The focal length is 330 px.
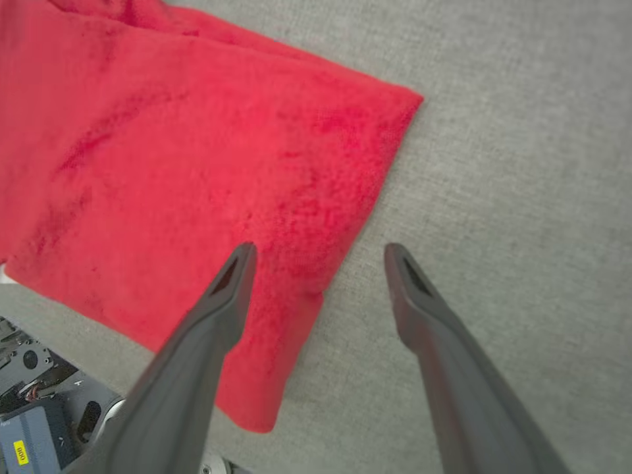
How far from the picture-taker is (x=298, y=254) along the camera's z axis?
0.15 metres

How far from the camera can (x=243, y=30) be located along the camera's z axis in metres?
0.15

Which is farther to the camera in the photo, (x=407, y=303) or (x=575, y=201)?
(x=575, y=201)

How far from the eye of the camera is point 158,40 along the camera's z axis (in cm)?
15.2

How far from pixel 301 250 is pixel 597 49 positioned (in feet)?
0.52

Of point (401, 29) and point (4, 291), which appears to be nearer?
point (401, 29)

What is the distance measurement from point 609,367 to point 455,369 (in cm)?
11.7

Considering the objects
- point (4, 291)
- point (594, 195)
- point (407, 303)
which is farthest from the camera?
point (4, 291)

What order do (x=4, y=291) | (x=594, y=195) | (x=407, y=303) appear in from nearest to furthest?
1. (x=407, y=303)
2. (x=594, y=195)
3. (x=4, y=291)

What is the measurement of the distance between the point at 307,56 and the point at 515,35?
9.4cm

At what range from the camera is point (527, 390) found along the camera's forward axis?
0.452ft

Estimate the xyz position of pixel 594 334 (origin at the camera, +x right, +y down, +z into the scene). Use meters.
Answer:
(0.118, 0.041, 0.133)

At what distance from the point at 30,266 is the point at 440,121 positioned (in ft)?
0.71

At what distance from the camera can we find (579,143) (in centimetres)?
13.4

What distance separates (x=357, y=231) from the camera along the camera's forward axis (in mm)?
147

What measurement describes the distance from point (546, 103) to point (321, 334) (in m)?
0.14

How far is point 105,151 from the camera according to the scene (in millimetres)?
161

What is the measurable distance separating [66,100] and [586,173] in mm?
248

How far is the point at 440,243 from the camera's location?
0.466 ft

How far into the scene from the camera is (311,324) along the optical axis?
0.15 metres

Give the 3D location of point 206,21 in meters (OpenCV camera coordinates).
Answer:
(-0.055, -0.108, 0.157)

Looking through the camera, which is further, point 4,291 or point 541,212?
point 4,291

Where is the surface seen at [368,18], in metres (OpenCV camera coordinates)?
(0.025, -0.103, 0.149)
